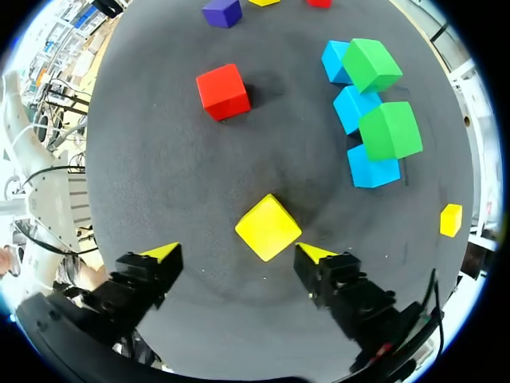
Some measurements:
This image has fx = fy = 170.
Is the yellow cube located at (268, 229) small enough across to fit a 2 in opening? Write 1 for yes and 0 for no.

1

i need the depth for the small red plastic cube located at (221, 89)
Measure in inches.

3.9

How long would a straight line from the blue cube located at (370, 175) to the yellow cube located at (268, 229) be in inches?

3.0

